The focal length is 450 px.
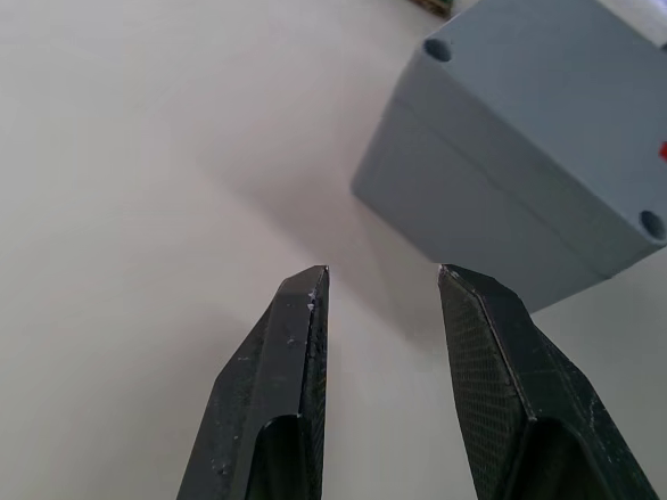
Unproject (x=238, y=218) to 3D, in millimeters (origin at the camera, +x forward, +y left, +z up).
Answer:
(131, 27, 9)

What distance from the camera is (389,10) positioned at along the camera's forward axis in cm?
20.1

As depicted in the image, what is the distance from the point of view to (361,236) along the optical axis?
0.141 meters

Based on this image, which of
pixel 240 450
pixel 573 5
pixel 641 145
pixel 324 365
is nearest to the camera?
pixel 240 450

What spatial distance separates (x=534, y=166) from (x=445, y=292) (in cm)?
3.5

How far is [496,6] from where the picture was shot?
0.385 feet

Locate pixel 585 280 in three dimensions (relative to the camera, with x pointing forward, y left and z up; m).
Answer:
(0.110, -0.063, -0.008)

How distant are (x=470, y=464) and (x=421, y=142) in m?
0.075

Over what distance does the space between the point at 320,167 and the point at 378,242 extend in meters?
0.031

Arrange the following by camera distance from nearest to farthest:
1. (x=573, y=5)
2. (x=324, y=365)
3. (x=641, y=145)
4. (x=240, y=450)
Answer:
(x=240, y=450) → (x=324, y=365) → (x=641, y=145) → (x=573, y=5)

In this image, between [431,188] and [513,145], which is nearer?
[513,145]

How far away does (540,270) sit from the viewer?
0.382 feet

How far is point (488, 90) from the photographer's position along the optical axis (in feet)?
0.327

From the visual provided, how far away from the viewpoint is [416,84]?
0.346ft

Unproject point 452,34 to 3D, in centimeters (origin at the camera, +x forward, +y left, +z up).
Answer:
(10.6, -2.9, 5.2)

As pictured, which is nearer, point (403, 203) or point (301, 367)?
point (301, 367)

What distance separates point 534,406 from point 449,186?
2.80 inches

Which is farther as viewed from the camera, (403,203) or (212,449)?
(403,203)

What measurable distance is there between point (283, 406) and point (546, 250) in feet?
0.274

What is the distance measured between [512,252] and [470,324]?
0.161 ft

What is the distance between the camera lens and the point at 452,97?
0.333 ft

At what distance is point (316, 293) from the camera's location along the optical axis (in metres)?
0.078

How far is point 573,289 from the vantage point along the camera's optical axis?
0.114 meters
